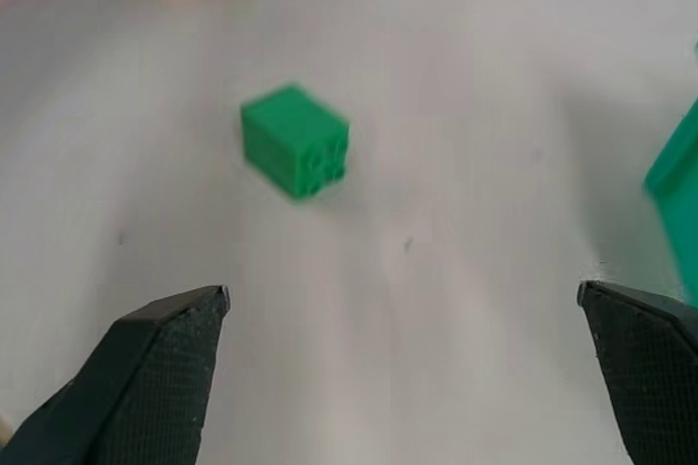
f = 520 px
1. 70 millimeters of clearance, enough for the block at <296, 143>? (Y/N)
Y.
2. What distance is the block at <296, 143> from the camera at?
0.222 meters.
